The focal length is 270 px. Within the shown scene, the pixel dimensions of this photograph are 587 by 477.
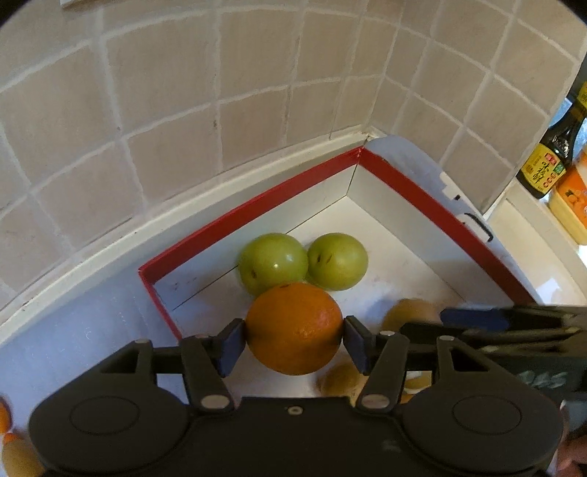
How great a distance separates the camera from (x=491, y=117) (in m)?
0.200

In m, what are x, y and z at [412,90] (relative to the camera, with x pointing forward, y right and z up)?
(0.257, 0.141, 0.195)

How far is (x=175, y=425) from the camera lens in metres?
0.049

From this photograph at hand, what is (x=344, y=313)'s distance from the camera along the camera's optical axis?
218 millimetres

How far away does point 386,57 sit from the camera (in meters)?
0.248

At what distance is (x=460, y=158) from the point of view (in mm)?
257

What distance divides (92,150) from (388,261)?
0.862 ft

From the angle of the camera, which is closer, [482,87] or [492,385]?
[492,385]

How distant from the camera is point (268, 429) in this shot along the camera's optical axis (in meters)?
0.052

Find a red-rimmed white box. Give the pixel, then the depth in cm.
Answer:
[256, 205], 19.1 cm

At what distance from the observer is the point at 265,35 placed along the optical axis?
153 millimetres

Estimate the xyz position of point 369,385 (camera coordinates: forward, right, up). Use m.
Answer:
(0.066, 0.021, -0.035)

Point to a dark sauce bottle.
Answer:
(550, 161)

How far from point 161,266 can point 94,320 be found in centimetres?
9.2

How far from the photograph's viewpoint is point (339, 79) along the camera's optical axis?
238 millimetres

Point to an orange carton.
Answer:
(572, 194)

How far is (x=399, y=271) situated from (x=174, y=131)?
0.228m

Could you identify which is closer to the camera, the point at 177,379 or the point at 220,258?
the point at 177,379

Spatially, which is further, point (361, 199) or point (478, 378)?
point (361, 199)

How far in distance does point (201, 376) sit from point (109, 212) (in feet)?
0.566
